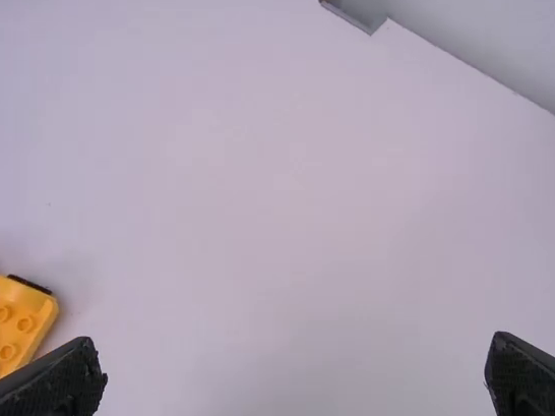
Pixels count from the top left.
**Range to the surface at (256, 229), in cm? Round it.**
Approximately 28 cm.

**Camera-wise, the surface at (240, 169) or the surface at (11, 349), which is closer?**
It looks like the surface at (11, 349) is nearer.

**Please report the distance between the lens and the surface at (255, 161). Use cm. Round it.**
31 cm or so.

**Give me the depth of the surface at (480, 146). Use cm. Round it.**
About 32 cm.

